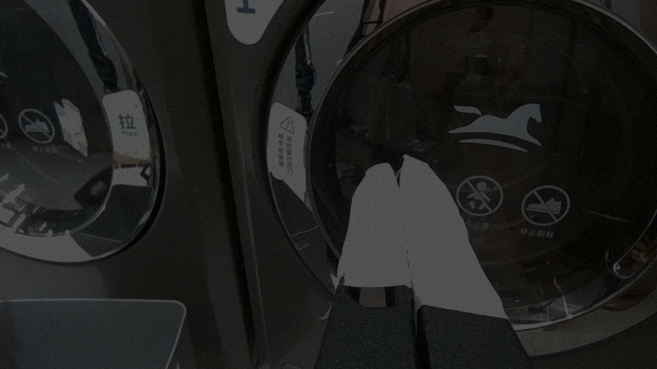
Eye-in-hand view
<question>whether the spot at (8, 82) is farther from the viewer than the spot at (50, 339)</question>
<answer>no</answer>
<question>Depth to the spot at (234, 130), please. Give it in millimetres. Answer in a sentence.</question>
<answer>That's 549 mm.</answer>
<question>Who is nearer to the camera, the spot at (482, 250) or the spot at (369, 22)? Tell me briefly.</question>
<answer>The spot at (369, 22), I think.</answer>
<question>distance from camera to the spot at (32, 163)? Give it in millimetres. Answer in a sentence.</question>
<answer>The depth is 697 mm.</answer>
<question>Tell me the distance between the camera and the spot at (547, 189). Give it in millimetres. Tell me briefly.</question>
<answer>449 mm from the camera.</answer>
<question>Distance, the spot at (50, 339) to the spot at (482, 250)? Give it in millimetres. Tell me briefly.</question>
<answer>Around 730 mm, point to point.</answer>
